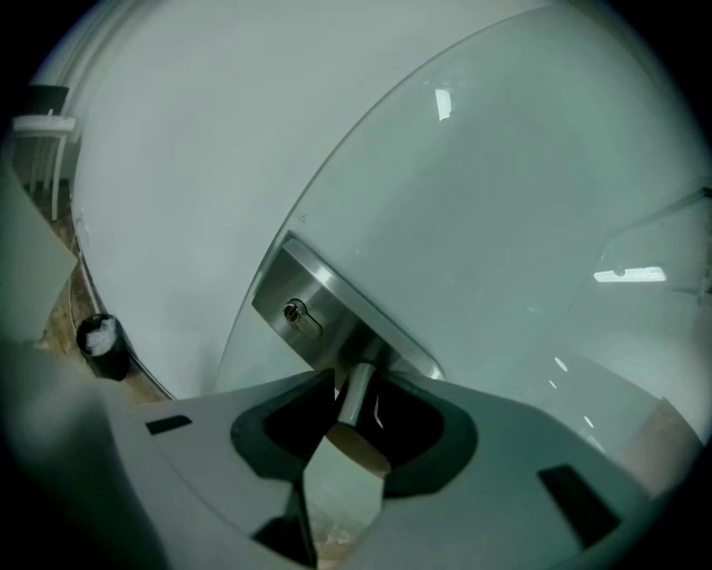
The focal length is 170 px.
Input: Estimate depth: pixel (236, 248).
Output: 160 mm.
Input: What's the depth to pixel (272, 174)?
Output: 137 mm.
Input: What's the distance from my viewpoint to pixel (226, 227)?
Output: 159 mm.
